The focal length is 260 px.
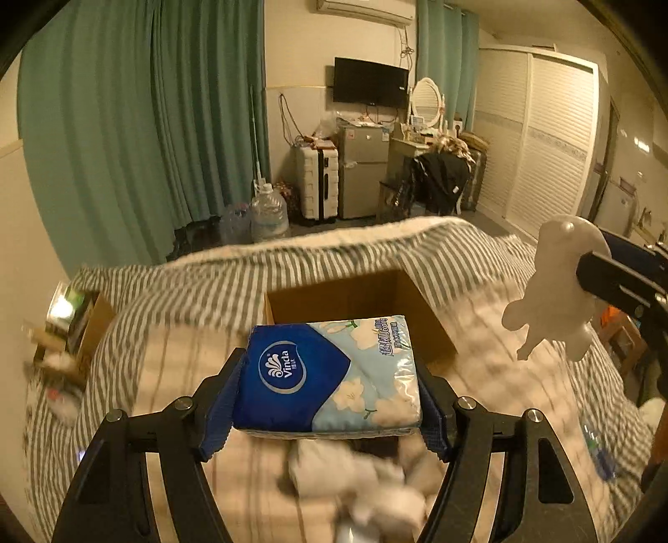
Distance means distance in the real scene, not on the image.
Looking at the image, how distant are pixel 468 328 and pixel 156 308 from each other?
52.7cm

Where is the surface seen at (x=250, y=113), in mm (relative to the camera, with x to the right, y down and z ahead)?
(-619, -1455, 1754)

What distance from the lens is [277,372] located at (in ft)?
0.310

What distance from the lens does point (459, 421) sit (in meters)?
0.068

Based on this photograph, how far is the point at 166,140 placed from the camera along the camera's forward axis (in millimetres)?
1551

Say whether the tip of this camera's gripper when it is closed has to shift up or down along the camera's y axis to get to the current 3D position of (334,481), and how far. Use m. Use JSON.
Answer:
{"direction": "down", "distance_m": 0.166}

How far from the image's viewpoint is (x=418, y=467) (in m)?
0.243

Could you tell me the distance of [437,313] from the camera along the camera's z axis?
42.3 cm

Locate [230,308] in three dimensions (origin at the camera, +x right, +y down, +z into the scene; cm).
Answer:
(-16.1, 3.7, 42.1)

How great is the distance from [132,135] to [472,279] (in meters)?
1.859

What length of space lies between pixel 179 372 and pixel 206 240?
1819 mm

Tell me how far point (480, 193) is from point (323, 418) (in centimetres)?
309.5

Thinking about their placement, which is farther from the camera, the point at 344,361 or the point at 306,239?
the point at 306,239

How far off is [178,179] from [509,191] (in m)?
3.152

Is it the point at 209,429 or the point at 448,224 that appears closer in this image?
the point at 209,429

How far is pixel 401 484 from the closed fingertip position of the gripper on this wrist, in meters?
0.184

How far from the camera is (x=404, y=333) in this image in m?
0.103

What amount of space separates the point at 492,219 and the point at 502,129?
1.022 meters

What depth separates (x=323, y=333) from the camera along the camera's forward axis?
10.7 cm

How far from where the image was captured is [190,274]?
0.494 metres

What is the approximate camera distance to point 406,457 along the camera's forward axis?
0.860ft

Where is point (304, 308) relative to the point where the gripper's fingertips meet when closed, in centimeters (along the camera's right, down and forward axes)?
(-3.0, 0.0, 27.3)

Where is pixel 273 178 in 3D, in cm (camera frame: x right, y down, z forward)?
(-45.1, -96.8, 213.5)

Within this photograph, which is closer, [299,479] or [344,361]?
[344,361]

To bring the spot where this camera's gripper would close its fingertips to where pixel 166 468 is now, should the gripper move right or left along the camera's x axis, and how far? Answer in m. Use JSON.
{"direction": "left", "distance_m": 0.040}

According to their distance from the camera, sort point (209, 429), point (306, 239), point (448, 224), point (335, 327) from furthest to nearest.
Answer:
point (306, 239)
point (448, 224)
point (335, 327)
point (209, 429)

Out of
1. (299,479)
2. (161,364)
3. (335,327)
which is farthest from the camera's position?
(161,364)
